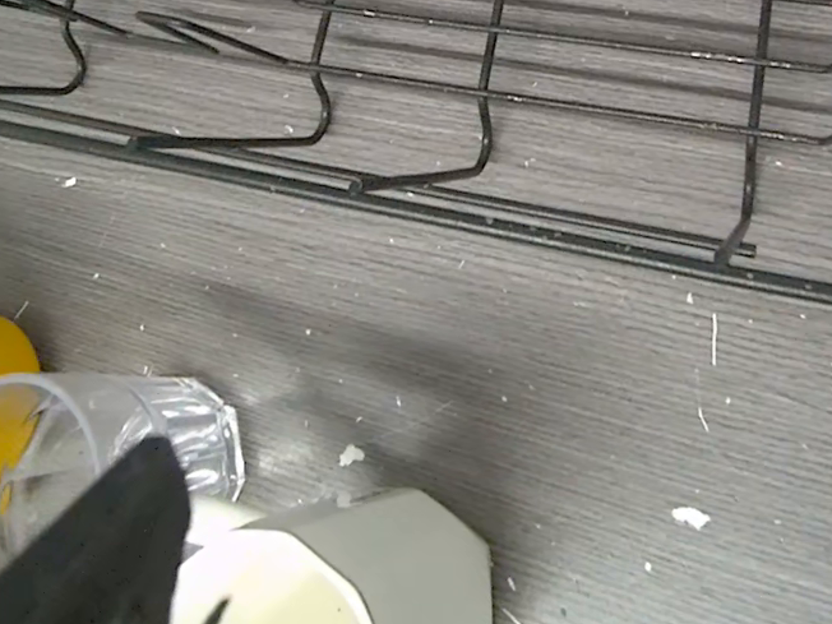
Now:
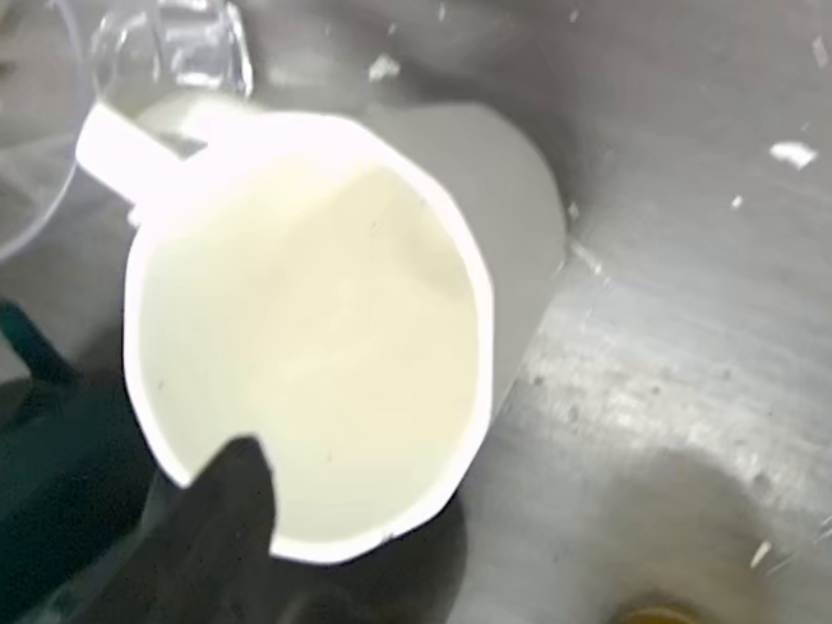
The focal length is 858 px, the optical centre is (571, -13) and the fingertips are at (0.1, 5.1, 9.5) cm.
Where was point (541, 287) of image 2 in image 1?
out of view
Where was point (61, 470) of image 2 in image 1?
out of view
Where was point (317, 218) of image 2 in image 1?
[274, 622]
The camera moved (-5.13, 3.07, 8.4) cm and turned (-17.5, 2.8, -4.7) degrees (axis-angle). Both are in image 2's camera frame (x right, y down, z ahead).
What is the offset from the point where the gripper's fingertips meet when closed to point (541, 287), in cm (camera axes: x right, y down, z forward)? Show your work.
Same point in image 1: out of view, so can't triangulate
Depth by eye ≈ 21.6 cm
Right of the camera ≈ -0.7 cm
Down from the camera ≈ 7.0 cm
Offset = (right, down, depth) - fingertips = (-0.7, 7.0, 21.6) - (0.1, 5.1, 9.5) = (-0.8, 1.9, 12.1) cm
Between the fingers? no
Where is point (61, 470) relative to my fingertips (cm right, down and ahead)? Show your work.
Same point in image 1: out of view, so can't triangulate
Depth by eye ≈ 24.7 cm
Right of the camera ≈ -14.6 cm
Down from the camera ≈ 13.0 cm
Offset = (right, down, depth) - fingertips = (-14.6, 13.0, 24.7) - (0.1, 5.1, 9.5) = (-14.7, 7.9, 15.2) cm
Between the fingers? no
